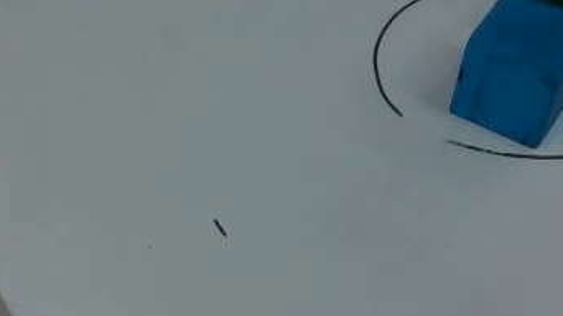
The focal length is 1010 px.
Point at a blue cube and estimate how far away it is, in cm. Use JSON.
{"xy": [527, 55], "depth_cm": 48.4}
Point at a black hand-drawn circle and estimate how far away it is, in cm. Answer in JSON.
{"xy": [521, 155], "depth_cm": 51.3}
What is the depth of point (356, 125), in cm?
52.7
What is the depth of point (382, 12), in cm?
58.5
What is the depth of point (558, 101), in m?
0.50
